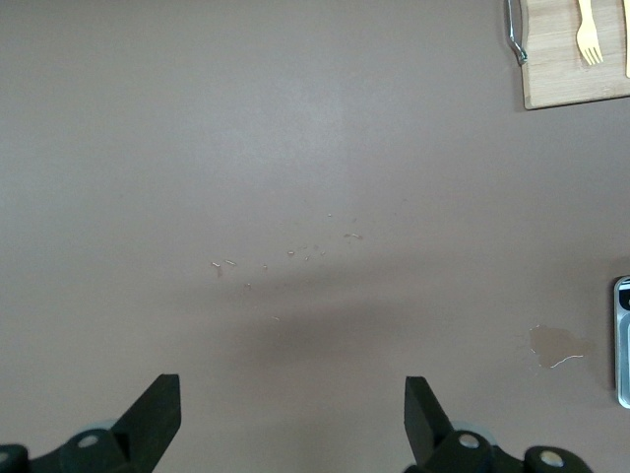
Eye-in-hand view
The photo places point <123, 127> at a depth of 512 mm.
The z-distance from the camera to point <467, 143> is 527 mm.
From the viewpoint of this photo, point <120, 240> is 532 mm away.
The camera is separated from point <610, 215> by 546 mm.
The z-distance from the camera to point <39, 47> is 496 mm.
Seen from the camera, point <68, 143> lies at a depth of 513 mm.
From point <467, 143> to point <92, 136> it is 513 mm.
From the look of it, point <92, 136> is 512 mm from the camera.
